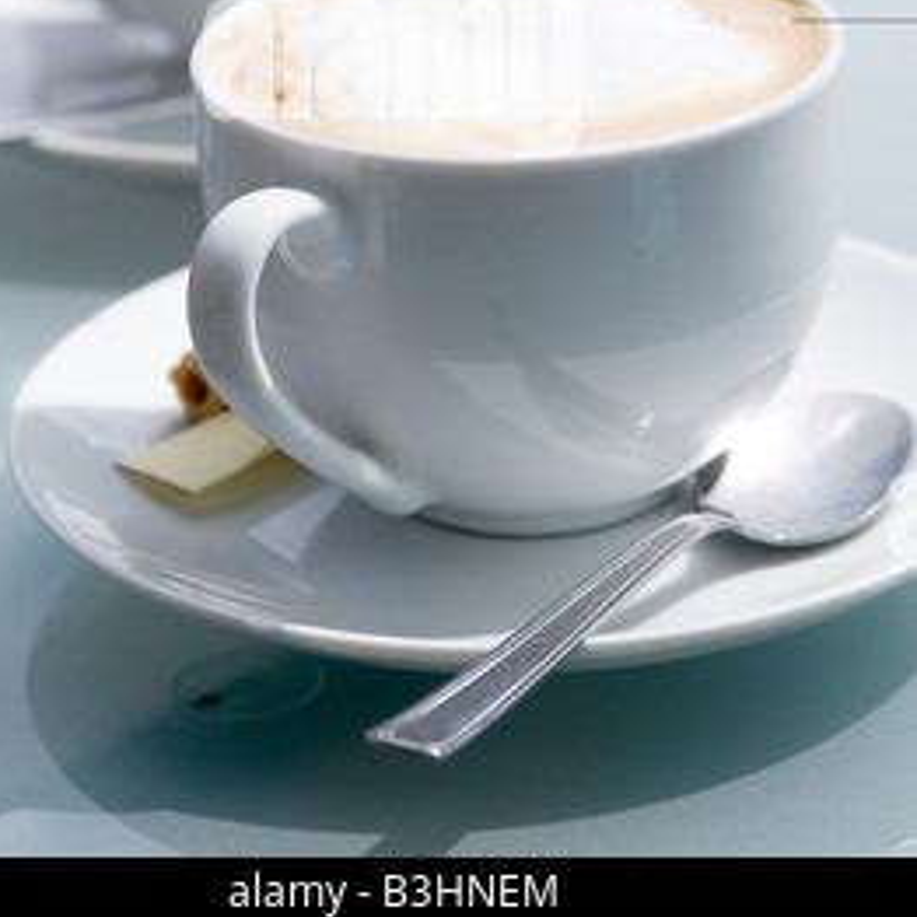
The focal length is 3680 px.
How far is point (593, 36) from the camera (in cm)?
56.5
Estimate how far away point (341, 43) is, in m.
0.574
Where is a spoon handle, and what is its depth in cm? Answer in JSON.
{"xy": [533, 649], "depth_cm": 51.8}
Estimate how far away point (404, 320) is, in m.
0.544
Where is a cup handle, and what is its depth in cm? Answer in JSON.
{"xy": [243, 348], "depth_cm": 54.1}
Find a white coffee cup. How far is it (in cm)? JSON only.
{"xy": [512, 281], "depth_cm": 53.7}
